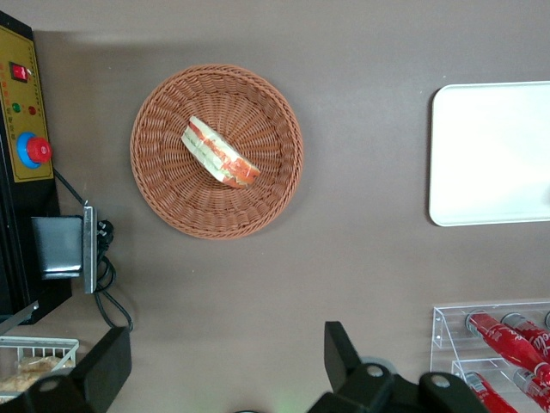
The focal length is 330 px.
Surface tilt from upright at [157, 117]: 37 deg
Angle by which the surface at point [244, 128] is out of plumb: 89 deg
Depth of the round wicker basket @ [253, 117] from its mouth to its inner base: 4.3 centimeters
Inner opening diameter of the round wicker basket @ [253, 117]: 27.7 centimeters
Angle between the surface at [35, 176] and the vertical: 4 deg
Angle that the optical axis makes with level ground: 82 deg
